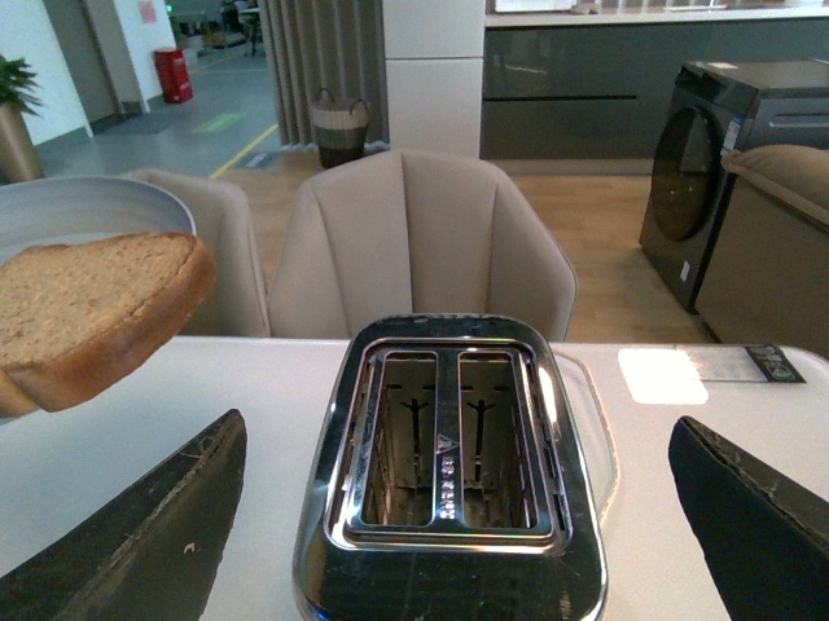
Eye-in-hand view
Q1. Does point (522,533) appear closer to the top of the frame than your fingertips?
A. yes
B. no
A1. B

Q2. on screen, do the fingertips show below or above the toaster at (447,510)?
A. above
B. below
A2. A

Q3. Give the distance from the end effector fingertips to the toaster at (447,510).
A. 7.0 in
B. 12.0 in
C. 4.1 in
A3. A

